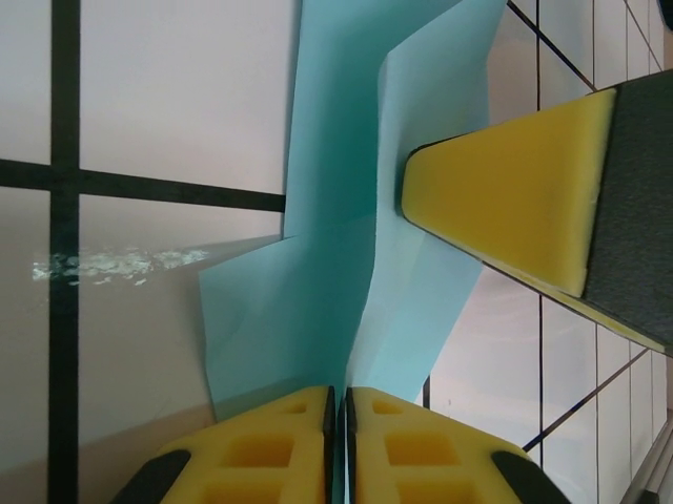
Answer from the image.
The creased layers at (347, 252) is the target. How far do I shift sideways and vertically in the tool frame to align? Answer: Right: 0.1 in, up: 1.0 in.
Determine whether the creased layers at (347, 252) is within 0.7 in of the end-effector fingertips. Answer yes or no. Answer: No.
